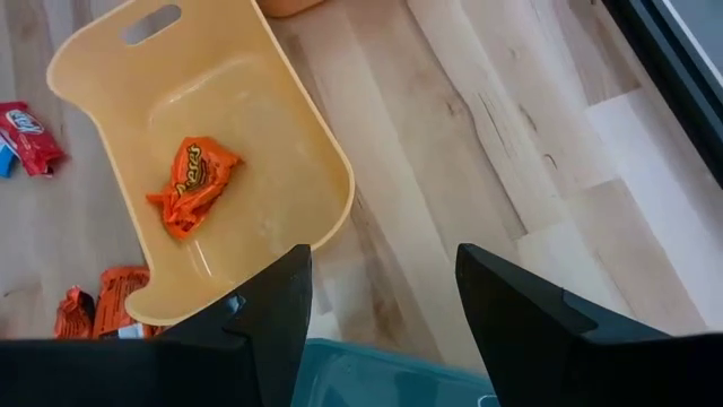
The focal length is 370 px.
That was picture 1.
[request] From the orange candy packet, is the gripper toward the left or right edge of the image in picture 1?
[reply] right
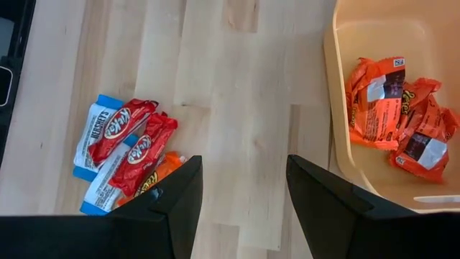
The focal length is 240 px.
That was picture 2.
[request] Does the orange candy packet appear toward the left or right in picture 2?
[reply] right
